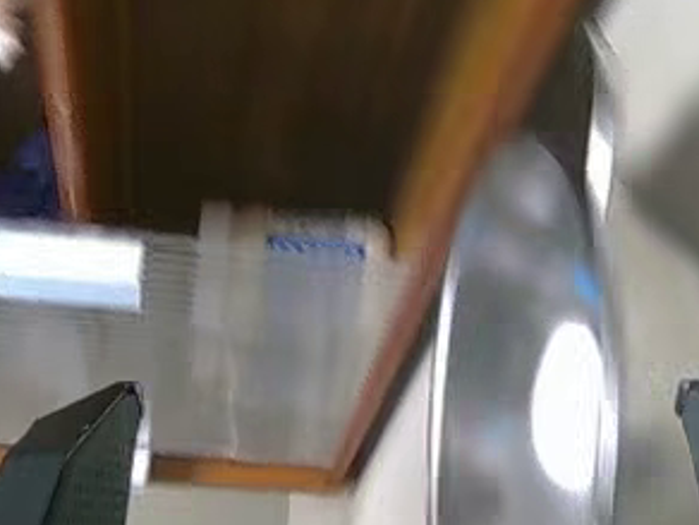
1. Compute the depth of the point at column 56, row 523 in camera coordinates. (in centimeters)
7.8 cm
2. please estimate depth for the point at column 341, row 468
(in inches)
21.4 in
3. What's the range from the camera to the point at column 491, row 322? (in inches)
10.3 in
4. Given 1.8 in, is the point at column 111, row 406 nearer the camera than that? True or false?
false
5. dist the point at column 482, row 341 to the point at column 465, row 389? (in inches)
0.6 in
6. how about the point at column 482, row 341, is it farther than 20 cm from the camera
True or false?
true
